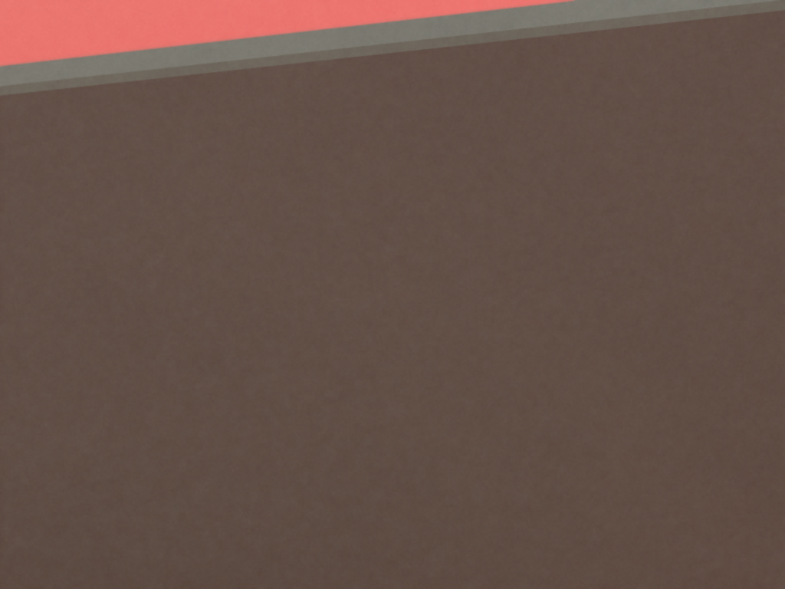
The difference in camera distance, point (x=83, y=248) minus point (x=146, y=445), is -0.034 m.
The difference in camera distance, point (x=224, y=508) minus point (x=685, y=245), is 0.059 m.
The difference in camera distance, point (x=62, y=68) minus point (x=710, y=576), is -0.063 m.
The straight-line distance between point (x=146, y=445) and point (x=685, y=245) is 0.111 m.
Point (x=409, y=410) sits 0.242 m from the camera.
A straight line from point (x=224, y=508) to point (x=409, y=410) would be 0.050 m long.
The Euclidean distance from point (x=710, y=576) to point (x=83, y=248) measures 0.138 m.
